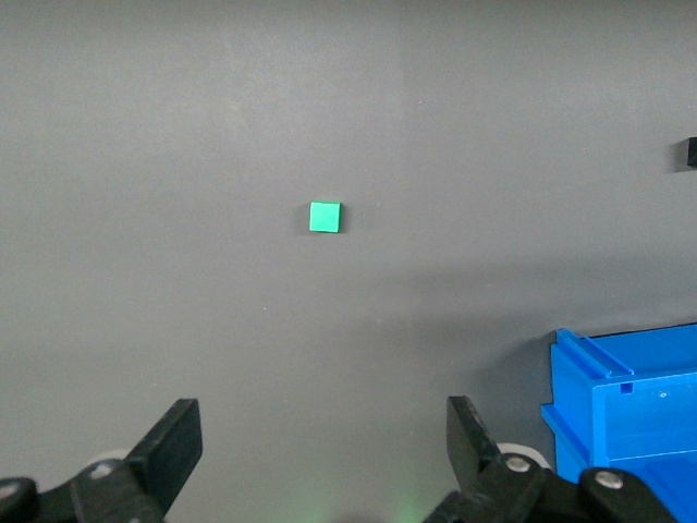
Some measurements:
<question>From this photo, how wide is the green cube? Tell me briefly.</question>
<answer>Somewhere near 0.040 meters.</answer>
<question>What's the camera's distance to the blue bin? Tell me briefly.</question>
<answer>Somewhere near 0.445 meters.</answer>
